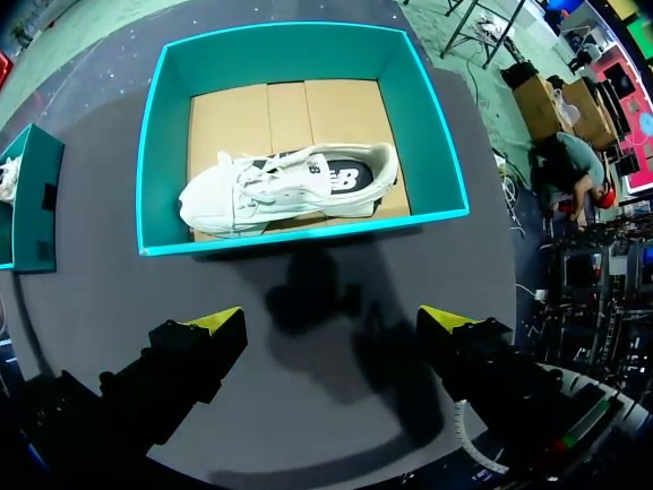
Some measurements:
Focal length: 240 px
Is the distance from the camera to pixel (293, 347) greater than the distance to pixel (383, 173)?
Answer: yes
Is the distance from the camera to pixel (172, 65) greater than the distance to pixel (375, 51)?
Answer: no
Is the distance from the camera to pixel (411, 130) greater than the distance to pixel (212, 172)?
Answer: yes
What's the distance between pixel (293, 347) and pixel (172, 65)? I need it in cm. Leave out the unit.
Answer: 47.2
Where along the depth axis is pixel (491, 230), counting from the camera? I need it in cm. Leave out the unit.
Answer: 41.4
How far are pixel (383, 173) and pixel (212, 172) from each other? I need it in cm. Leave out the unit.
Answer: 21.0
